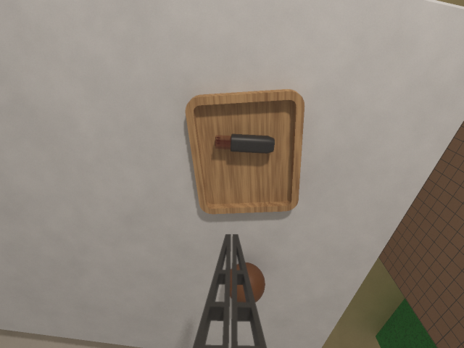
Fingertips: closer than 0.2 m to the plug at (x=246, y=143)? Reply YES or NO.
YES.
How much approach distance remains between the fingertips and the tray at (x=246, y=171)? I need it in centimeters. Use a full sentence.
The fingertips would draw even with the tray at (x=246, y=171) after a forward move of 12.8 cm.
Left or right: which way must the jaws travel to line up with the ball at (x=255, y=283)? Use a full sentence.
To reach the ball at (x=255, y=283), the hand has to go right.
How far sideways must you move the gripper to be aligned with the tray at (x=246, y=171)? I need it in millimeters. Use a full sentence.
With respect to the gripper tips, the lateral displacement of the tray at (x=246, y=171) is 15 mm right.
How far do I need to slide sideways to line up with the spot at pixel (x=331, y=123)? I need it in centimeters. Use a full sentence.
The left/right gap between the gripper fingers and the spot at pixel (x=331, y=123) measures 9.5 cm right.
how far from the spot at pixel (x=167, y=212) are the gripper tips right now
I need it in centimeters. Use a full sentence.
The straight-line distance between the gripper tips and the spot at pixel (x=167, y=212) is 17.4 cm.
